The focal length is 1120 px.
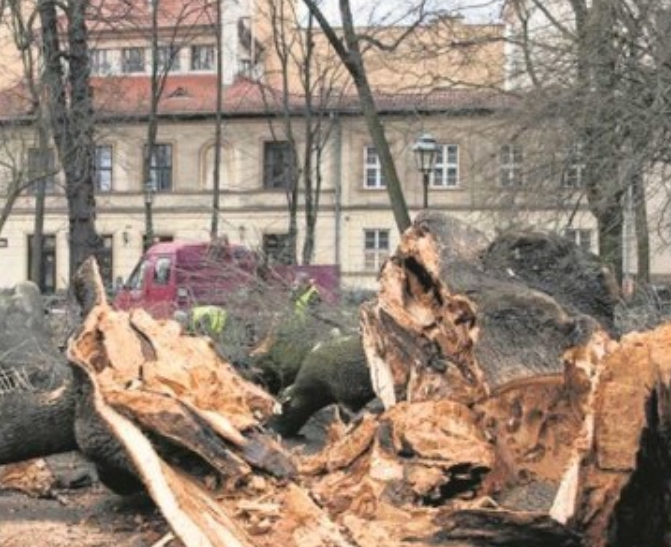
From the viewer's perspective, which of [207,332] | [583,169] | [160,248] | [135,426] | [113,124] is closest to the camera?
[135,426]

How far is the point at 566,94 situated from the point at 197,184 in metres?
29.7

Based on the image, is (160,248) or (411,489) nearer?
(411,489)

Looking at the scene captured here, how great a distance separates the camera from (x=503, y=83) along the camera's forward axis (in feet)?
64.6

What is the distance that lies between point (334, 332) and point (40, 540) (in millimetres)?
4924

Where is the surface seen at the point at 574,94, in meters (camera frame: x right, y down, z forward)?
(3.07, -2.30, 14.46)

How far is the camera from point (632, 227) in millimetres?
17856

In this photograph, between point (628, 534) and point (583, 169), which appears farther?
point (583, 169)

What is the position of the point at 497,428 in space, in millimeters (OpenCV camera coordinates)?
(800, 763, 5465)

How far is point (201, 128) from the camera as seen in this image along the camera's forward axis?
1694 inches

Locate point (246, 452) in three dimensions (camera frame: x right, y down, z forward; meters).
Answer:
(-0.45, 0.91, 5.61)

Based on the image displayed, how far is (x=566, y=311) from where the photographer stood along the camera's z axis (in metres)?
6.28

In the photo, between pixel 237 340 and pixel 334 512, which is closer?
pixel 334 512

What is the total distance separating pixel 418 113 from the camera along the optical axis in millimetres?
25229

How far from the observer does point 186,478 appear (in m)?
5.56

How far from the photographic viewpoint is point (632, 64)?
13.1 meters

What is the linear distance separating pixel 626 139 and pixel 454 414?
30.0 ft

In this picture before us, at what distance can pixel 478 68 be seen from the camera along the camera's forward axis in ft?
70.5

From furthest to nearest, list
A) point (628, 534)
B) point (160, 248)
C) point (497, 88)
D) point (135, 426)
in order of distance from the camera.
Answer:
point (160, 248) > point (497, 88) > point (135, 426) > point (628, 534)

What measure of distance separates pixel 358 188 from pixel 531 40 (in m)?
25.2

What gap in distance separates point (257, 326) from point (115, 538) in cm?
623

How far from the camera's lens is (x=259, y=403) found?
6489 millimetres

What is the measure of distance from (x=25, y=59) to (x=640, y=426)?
2511 cm
